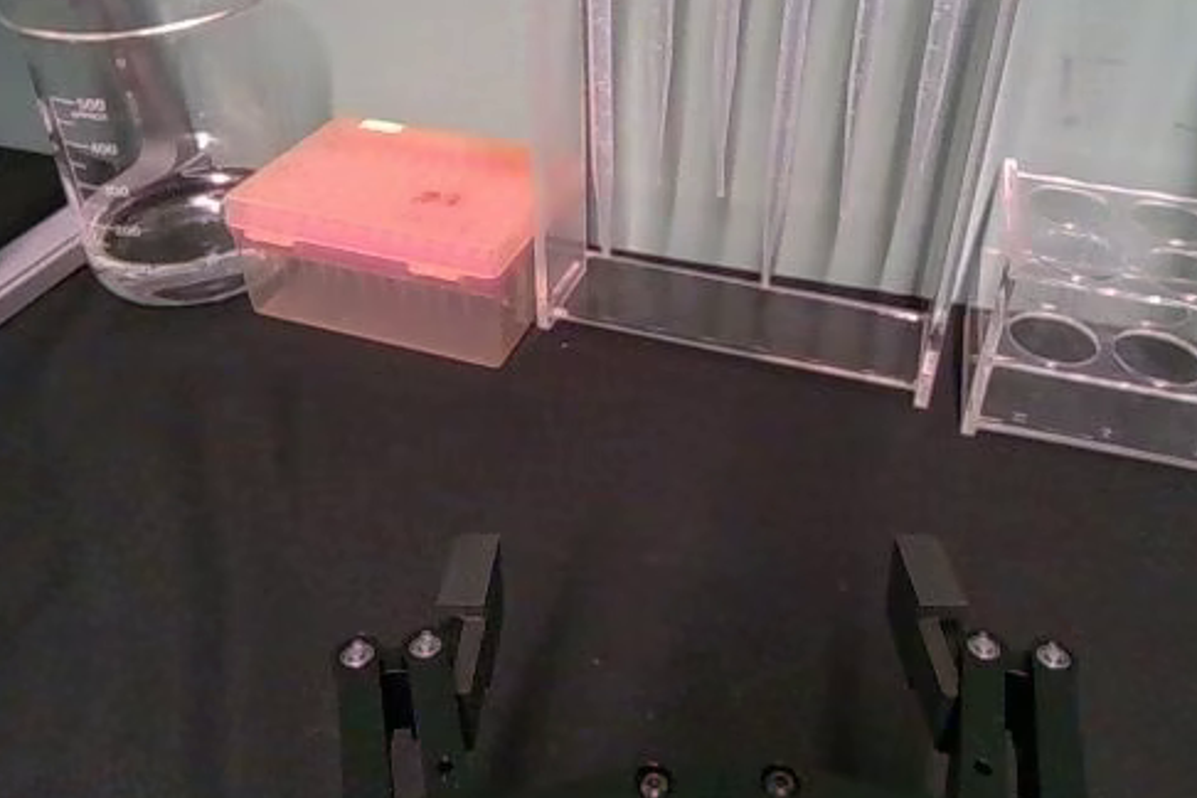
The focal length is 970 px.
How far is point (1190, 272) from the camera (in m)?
0.32
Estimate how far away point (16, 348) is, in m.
0.37
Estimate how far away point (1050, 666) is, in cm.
13.2
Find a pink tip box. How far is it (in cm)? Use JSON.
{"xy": [387, 232], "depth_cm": 35.3}
